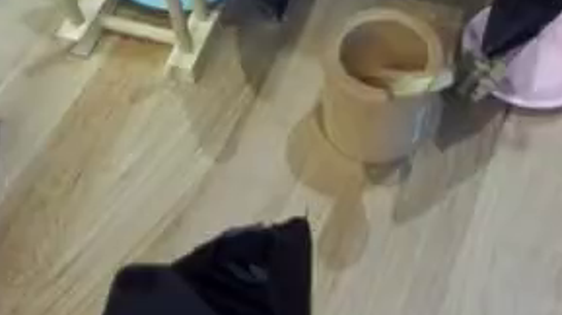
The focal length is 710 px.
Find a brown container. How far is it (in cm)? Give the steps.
Position in the image: (386, 51)
Endpoints: (376, 163), (391, 10)
Span in the image = sqrt((391 - 376)^2 + (163 - 10)^2) = 154 px
Actual span: about 7.9 cm
Depth = focal length * actual span / span in the image = 710 * 7.9 / 154 = 36.4 cm
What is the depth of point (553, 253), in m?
0.354
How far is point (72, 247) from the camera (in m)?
0.355
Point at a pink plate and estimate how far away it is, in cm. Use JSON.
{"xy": [549, 80], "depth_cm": 40.2}
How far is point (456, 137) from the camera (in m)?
0.389
